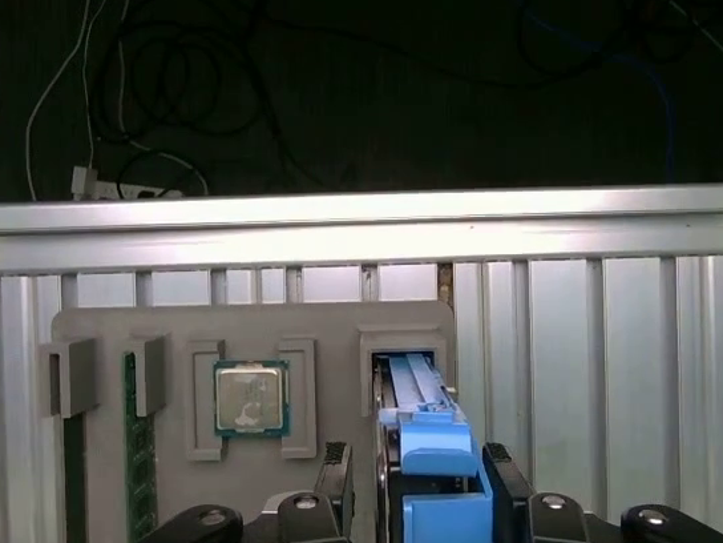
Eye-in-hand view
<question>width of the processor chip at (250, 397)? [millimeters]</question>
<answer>36 mm</answer>
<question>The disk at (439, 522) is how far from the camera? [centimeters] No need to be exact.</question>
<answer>12 cm</answer>
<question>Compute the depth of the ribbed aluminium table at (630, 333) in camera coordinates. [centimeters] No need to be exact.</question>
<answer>28 cm</answer>
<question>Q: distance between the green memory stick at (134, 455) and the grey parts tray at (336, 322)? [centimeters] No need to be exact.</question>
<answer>11 cm</answer>
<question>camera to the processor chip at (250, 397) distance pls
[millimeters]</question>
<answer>258 mm</answer>
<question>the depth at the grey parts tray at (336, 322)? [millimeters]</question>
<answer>271 mm</answer>
